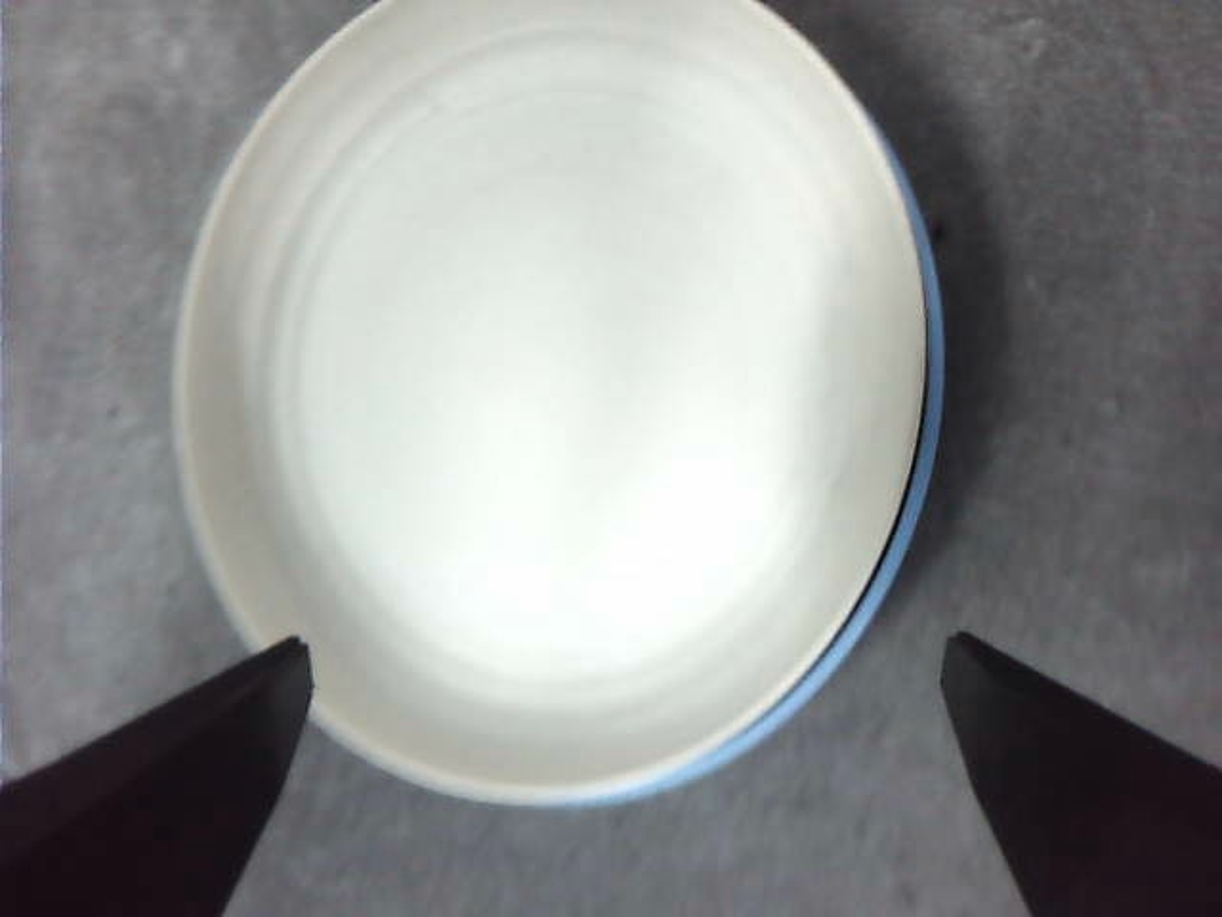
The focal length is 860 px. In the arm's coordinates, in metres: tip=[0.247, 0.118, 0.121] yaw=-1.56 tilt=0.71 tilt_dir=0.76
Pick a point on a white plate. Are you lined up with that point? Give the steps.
White plate: at (548, 383)
Where the gripper would land if lowered straight down: (802, 629)
Gap right in the picture ~ -0.072 m
Gap up in the picture ~ 0.063 m
Picture right, in the arm's axes = (cos(yaw), sin(yaw)) = (cos(-1.56), sin(-1.56)) = (0.011, -1.000)
Picture up, in the arm's axes = (-sin(yaw), cos(yaw)) = (1.000, 0.011)
Move = gap right * picture right + gap up * picture up = -0.072 * (0.011, -1.000) + 0.063 * (1.000, 0.011) = (0.062, 0.073) m
Target = tip + move = (0.247, 0.118) + (0.062, 0.073) = (0.309, 0.191) m
Distance to move = sqrt(0.062**2 + 0.073**2) = 0.096 m
Lined up (within 0.02 m)? 0.096 >= 0.02, so no
